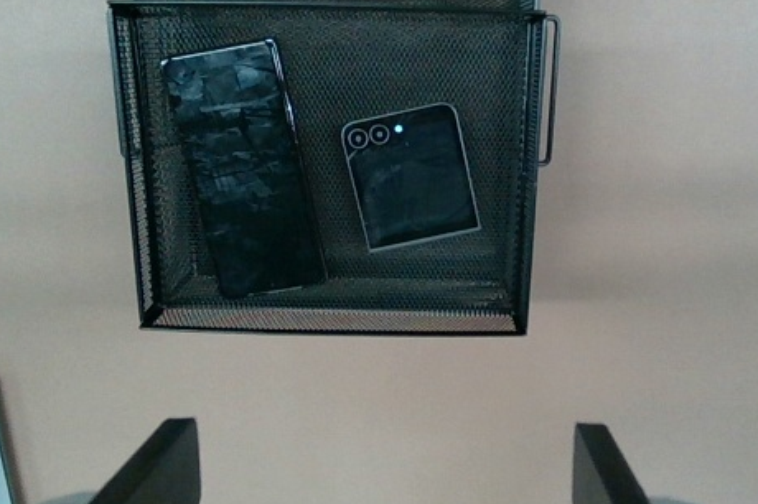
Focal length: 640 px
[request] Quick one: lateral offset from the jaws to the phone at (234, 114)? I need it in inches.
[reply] Left 4.3 in
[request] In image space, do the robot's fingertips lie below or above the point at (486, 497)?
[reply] Above
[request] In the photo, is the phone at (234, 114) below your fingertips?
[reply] No
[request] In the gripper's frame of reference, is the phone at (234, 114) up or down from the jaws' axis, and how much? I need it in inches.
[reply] Up 3.5 in
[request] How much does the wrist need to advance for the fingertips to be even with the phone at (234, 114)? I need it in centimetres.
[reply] 23.6 cm
